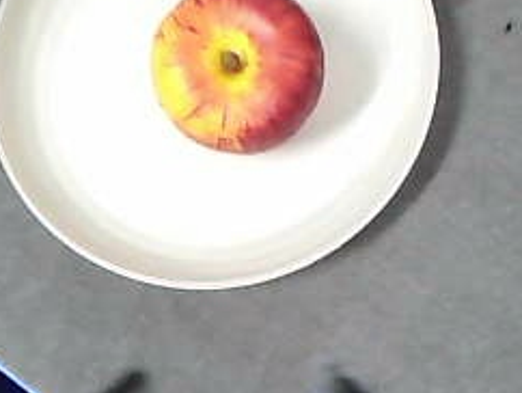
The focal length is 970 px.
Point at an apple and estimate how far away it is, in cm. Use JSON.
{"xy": [238, 46], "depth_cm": 38.5}
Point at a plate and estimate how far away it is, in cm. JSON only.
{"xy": [160, 208], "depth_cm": 42.9}
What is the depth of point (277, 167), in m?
0.427
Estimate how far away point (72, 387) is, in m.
0.424
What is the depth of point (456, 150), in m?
0.428
